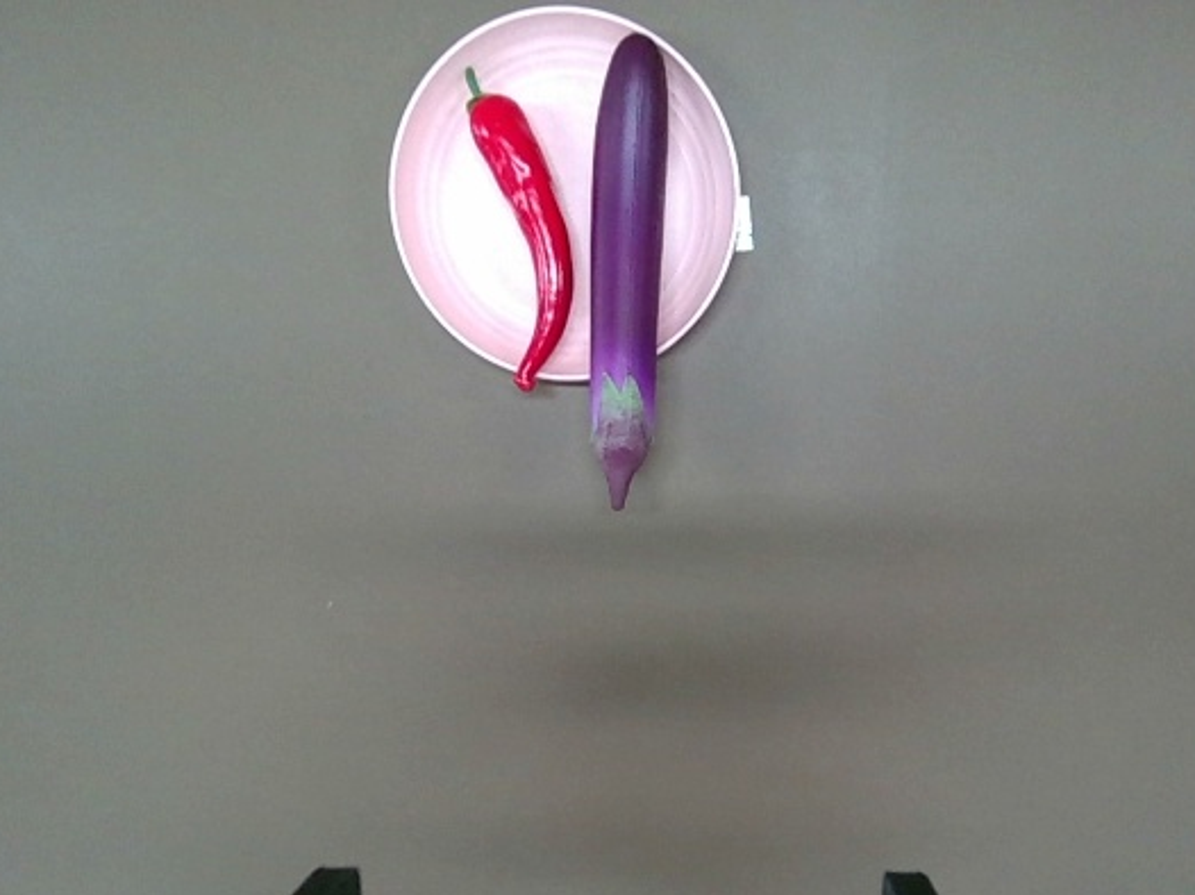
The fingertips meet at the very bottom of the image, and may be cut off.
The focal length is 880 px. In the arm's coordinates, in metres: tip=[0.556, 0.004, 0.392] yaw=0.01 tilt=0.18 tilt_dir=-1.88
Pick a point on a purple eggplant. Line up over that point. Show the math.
Purple eggplant: at (632, 130)
Spot straight below the gripper: (701, 490)
Offset right in the image ≈ -0.033 m
Offset up in the image ≈ 0.199 m
Image right, in the arm's axes = (cos(yaw), sin(yaw)) = (cos(0.01), sin(0.01)) = (1.000, 0.010)
Image up, in the arm's axes = (-sin(yaw), cos(yaw)) = (-0.010, 1.000)
Move = offset right × image right + offset up × image up = -0.033 × (1.000, 0.010) + 0.199 × (-0.010, 1.000) = (-0.035, 0.199) m
Target = tip + move = (0.556, 0.004) + (-0.035, 0.199) = (0.521, 0.203) m
Distance to move = √((-0.035)² + 0.199²) = 0.202 m
Lined up already (within 0.02 m)? 0.202 ≥ 0.02, so no
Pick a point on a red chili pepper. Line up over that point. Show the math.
Red chili pepper: at (505, 141)
Spot straight below the gripper: (701, 490)
Offset right in the image ≈ -0.105 m
Offset up in the image ≈ 0.200 m
Image right, in the arm's axes = (cos(yaw), sin(yaw)) = (cos(0.01), sin(0.01)) = (1.000, 0.010)
Image up, in the arm's axes = (-sin(yaw), cos(yaw)) = (-0.010, 1.000)
Move = offset right × image right + offset up × image up = -0.105 × (1.000, 0.010) + 0.200 × (-0.010, 1.000) = (-0.107, 0.199) m
Target = tip + move = (0.556, 0.004) + (-0.107, 0.199) = (0.449, 0.203) m
Distance to move = √((-0.107)² + 0.199²) = 0.226 m
Lined up already (within 0.02 m)? 0.226 ≥ 0.02, so no
